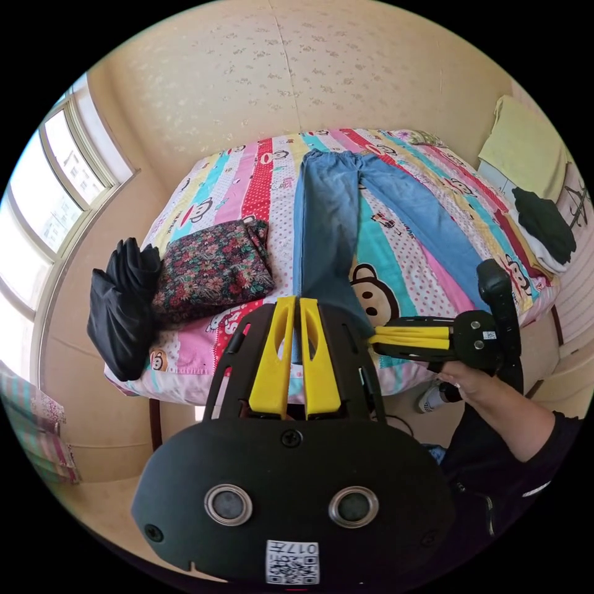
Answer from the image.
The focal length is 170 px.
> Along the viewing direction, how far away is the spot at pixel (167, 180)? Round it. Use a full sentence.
Relative to the camera, the spot at pixel (167, 180) sits at a depth of 106cm.
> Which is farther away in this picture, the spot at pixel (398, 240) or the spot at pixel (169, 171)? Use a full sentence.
Of the two, the spot at pixel (398, 240) and the spot at pixel (169, 171), the farther is the spot at pixel (169, 171).
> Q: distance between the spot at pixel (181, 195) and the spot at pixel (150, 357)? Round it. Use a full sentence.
From the spot at pixel (181, 195) to the spot at pixel (150, 357) it is 91cm.
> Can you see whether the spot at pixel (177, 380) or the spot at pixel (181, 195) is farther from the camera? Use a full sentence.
Between the spot at pixel (177, 380) and the spot at pixel (181, 195), the greater distance from the camera belongs to the spot at pixel (181, 195).
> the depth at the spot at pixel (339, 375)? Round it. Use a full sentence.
The camera is separated from the spot at pixel (339, 375) by 7cm.
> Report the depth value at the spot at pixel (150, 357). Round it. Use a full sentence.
The camera is separated from the spot at pixel (150, 357) by 33cm.
